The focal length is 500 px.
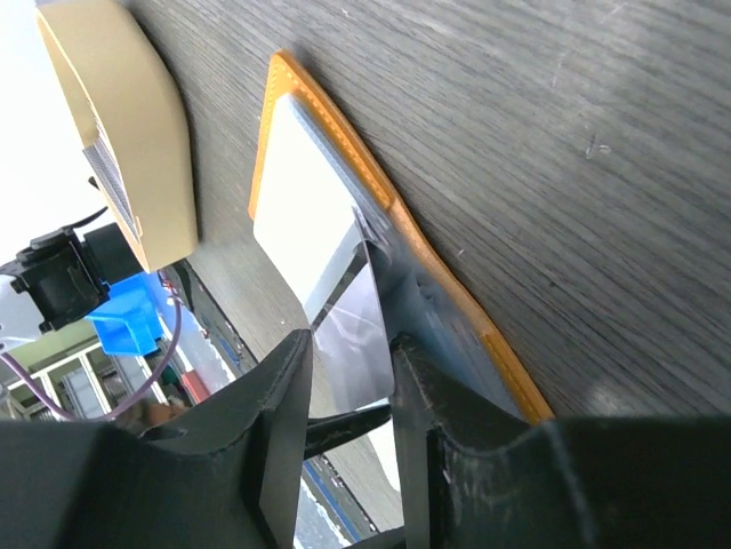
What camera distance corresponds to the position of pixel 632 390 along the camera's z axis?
101mm

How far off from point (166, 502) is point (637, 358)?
8.8cm

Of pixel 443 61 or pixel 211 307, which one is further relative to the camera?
pixel 211 307

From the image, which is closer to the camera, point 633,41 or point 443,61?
point 633,41

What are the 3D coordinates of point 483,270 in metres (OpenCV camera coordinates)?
(0.029, -0.001, 0.123)

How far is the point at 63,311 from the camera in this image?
18.96 inches

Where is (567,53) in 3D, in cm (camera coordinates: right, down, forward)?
(3.3, -3.6, 8.1)

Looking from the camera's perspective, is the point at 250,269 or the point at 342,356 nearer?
the point at 342,356

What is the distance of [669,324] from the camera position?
0.288 feet

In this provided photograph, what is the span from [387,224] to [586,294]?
57 millimetres

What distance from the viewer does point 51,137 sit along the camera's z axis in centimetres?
71.7

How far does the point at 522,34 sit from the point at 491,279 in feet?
0.18

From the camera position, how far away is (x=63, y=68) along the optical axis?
28.9cm

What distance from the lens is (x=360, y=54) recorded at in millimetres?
124

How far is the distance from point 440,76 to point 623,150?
4.2 centimetres

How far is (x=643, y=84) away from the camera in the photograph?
0.242 ft

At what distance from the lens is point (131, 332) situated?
90.0 cm

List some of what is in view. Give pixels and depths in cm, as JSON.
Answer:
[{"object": "tan oval dish", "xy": [143, 149], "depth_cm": 24.8}, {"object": "shiny grey card", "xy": [354, 332], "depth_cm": 16.2}, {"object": "holder", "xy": [423, 262], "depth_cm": 13.5}]
